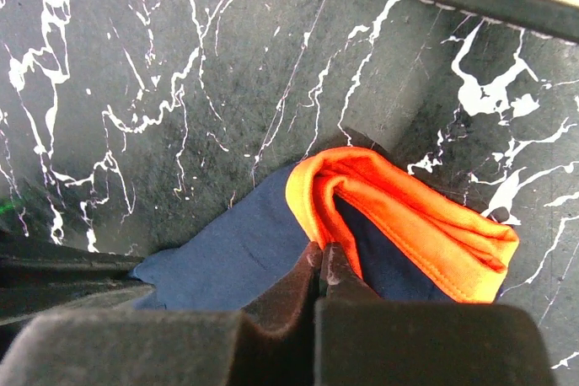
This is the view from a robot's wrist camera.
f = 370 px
What is the fingertip distance to the blue cloth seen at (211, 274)? Answer in cm.
8.4

Gripper needs to go left or right to reach the orange waistband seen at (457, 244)?
right

